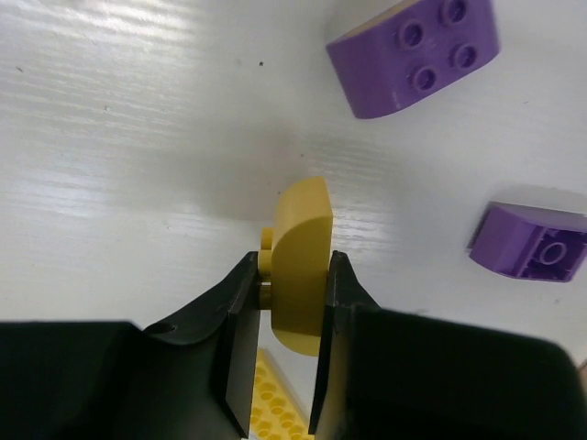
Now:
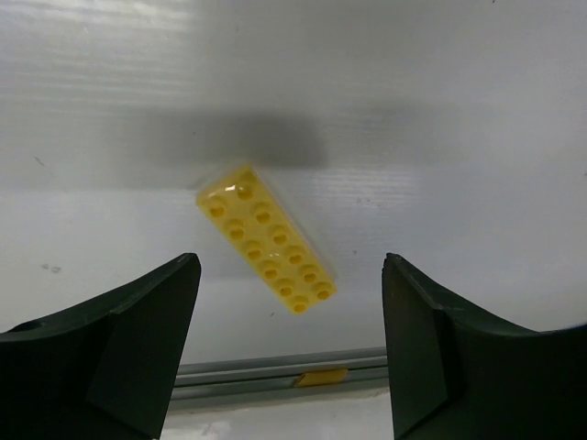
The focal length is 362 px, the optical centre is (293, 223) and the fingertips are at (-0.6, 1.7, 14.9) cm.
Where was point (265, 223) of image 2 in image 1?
[268, 399]
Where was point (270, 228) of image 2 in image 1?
[271, 403]
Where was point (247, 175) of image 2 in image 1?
[259, 366]
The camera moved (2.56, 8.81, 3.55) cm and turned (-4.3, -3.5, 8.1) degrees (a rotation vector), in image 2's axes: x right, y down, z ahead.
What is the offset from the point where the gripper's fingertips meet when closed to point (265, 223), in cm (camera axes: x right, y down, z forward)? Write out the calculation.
In image 1: (268, 399)
Lens distortion: small
Without the rotation = (268, 399) rotated by (4.3, 3.5, -8.1) degrees = (313, 367)
Shift in y = 367 − 223 = 144 px
Pixels from centre = 367 − 223 = 144 px
Depth = (focal length × move down − pixels from centre × move ahead) ÷ shift = (362 × 8.81 − 144 × 3.55) ÷ 144 = (3189.22 − 511.2) ÷ 144 = 2678.02 ÷ 144 = 18.6 cm
Right of the camera = (x − centre x) × depth ÷ focal length = (265 − 293) × 18.6 ÷ 362 = -1.4 cm
Down from the camera = (y − centre y) × depth ÷ focal length = (223 − 223) × 18.6 ÷ 362 = 0.0 cm
Offset = (right, down, depth) − fingertips = (-1.4, 0.0, 18.6) − (-0.6, 1.7, 14.9) = (-0.8, -1.7, 3.7) cm
Between the fingers? no
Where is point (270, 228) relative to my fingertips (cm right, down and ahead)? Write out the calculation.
In image 1: (271, 403)
Lens distortion: small
Without the rotation = (271, 403) rotated by (4.3, 3.5, -8.1) degrees = (316, 370)
Shift in y = 370 − 228 = 142 px
Pixels from centre = 370 − 223 = 147 px
Depth = (focal length × move down − pixels from centre × move ahead) ÷ shift = (362 × 8.81 − 147 × 3.55) ÷ 142 = (3189.22 − 521.85) ÷ 142 = 2667.37 ÷ 142 = 18.8 cm
Right of the camera = (x − centre x) × depth ÷ focal length = (270 − 293) × 18.8 ÷ 362 = -1.2 cm
Down from the camera = (y − centre y) × depth ÷ focal length = (228 − 223) × 18.8 ÷ 362 = 0.3 cm
Offset = (right, down, depth) − fingertips = (-1.2, 0.3, 18.8) − (-0.6, 1.7, 14.9) = (-0.6, -1.4, 3.9) cm
Between the fingers? no
